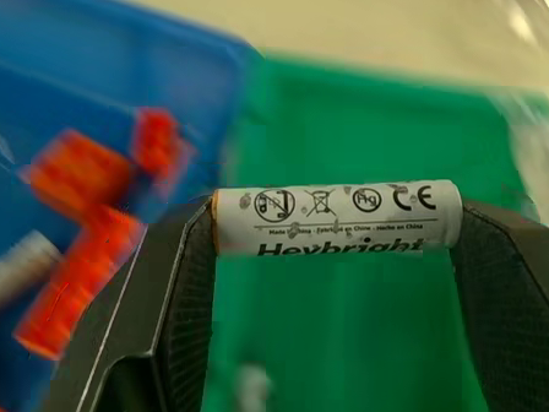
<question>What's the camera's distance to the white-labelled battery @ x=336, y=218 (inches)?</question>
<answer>Estimated at 3.6in.</answer>
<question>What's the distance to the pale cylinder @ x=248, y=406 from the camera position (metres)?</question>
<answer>The pale cylinder @ x=248, y=406 sits about 0.154m away.</answer>
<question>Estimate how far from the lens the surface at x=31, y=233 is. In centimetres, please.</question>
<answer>That's 19.6cm.</answer>
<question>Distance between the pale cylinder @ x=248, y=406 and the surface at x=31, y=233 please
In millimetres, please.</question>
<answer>Just about 113mm.</answer>
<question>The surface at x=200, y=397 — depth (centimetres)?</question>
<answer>The camera is 7.4cm from the surface at x=200, y=397.</answer>
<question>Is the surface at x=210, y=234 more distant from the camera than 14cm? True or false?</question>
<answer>False.</answer>
